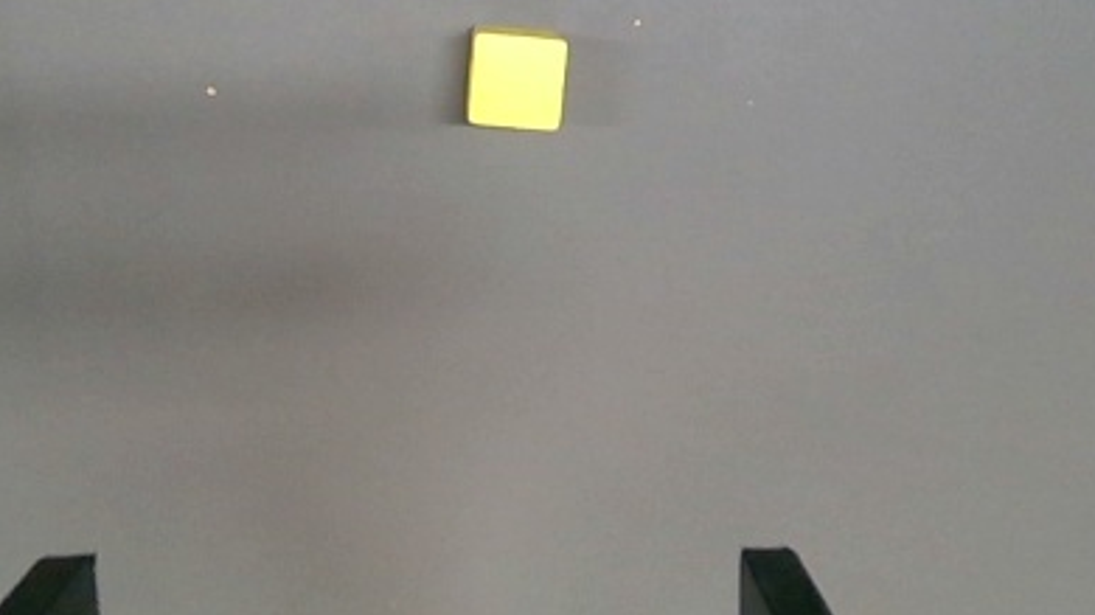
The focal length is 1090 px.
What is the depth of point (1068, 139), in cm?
64.8
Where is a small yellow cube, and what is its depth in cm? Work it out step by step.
Location: (520, 82)
Edges: (466, 77), (564, 84)
Span in the image = sqrt((564 - 466)^2 + (84 - 77)^2) = 98 px
Physical span ≈ 5.3 cm
Depth = focal length * physical span / span in the image = 1090 * 5.3 / 98 = 58.9 cm
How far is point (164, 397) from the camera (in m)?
0.666
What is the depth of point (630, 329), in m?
0.667
